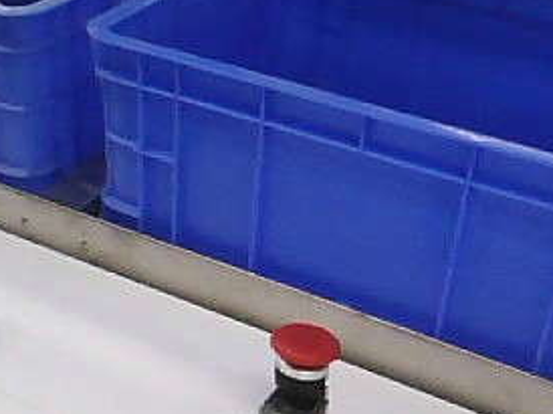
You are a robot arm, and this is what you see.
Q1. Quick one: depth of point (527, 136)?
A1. Depth: 87.8 centimetres.

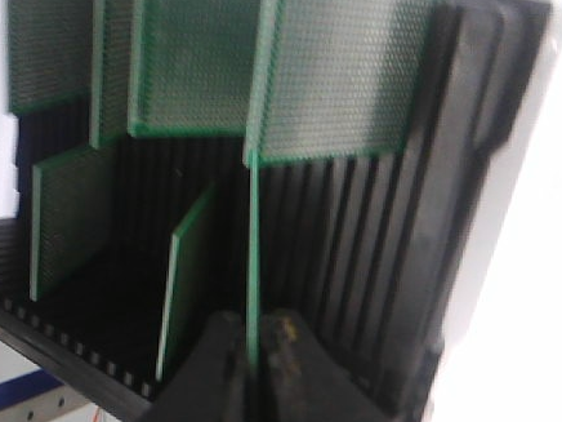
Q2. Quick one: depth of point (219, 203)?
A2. Depth: 29.7 centimetres.

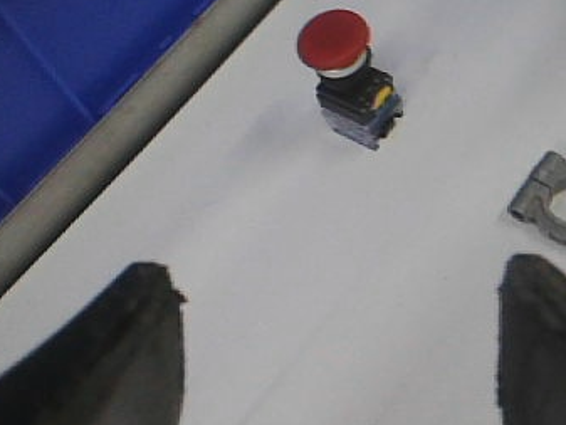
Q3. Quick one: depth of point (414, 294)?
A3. Depth: 40.7 centimetres.

